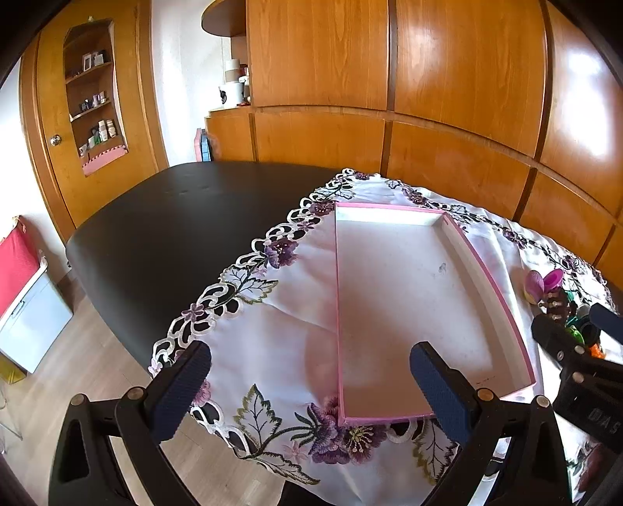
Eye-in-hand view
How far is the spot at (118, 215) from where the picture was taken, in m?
0.466

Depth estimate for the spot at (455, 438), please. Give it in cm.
5.7

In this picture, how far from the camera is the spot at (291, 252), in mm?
311

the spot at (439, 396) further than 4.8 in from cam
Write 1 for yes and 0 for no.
0

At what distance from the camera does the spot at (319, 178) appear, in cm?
50.7

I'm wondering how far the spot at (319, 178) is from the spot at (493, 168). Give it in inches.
16.7

